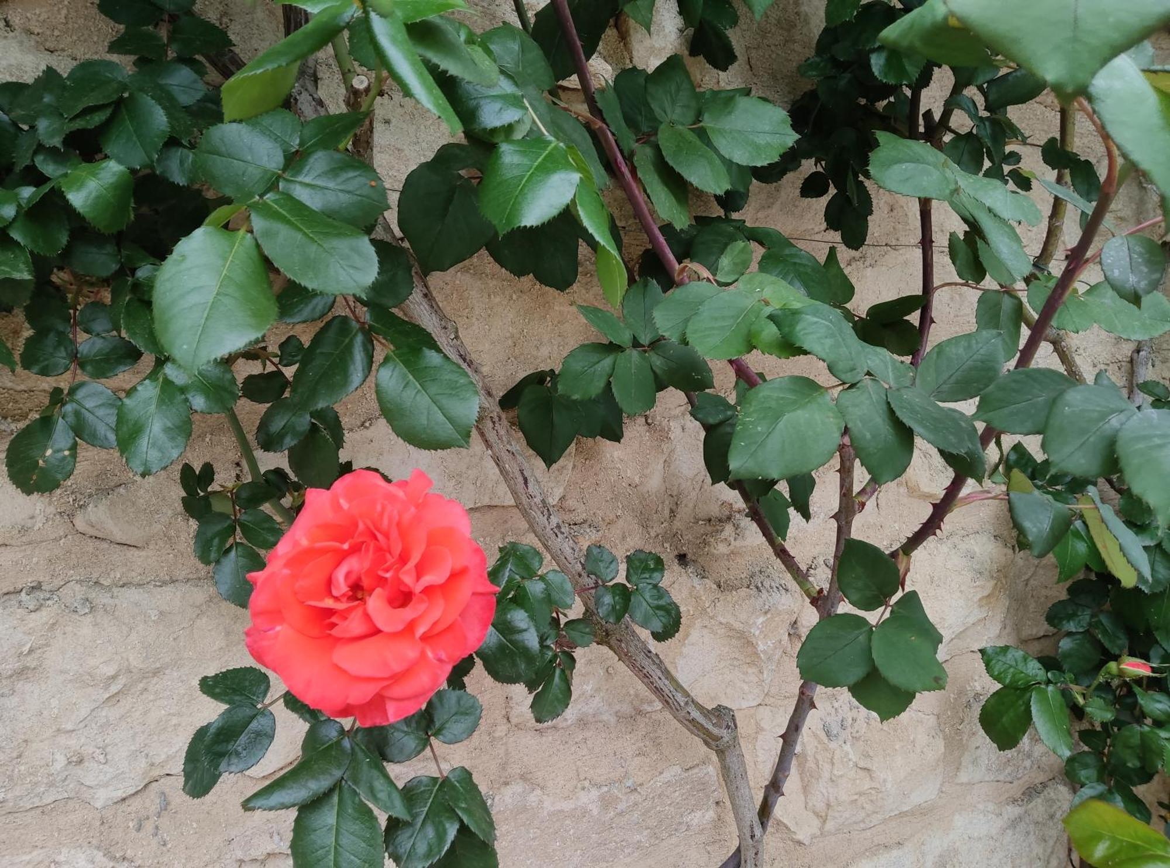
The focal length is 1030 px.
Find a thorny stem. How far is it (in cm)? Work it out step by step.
Pixel: (1039, 323)
Opposite edges: (912, 551), (1116, 151)
Apparent size = √((1116 - 912)² + (551 - 151)²) = 449 px
Real size ≈ 20.4 cm
Distance from the camera = focal length · real size / apparent size = 1030 · 20.4 / 449 = 46.8 cm
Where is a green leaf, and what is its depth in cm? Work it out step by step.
Pixel: (212, 296)
Opposite edges: (182, 366), (240, 230)
Apparent size = √((240 - 182)² + (366 - 230)²) = 148 px
Real size ≈ 5.1 cm
Distance from the camera = focal length · real size / apparent size = 1030 · 5.1 / 148 = 35.5 cm
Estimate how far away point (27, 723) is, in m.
0.590
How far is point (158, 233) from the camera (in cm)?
52.8
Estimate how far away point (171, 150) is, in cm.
48.5
